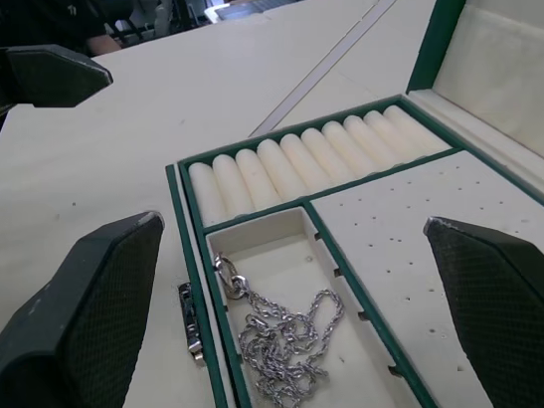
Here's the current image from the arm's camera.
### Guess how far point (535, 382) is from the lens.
6.5 cm.

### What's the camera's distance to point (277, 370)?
15.3 cm.

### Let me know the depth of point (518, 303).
6.8 cm.

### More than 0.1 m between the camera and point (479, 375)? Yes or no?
No.

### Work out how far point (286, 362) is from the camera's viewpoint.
15.5 cm.

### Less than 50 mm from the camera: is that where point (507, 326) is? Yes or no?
No.

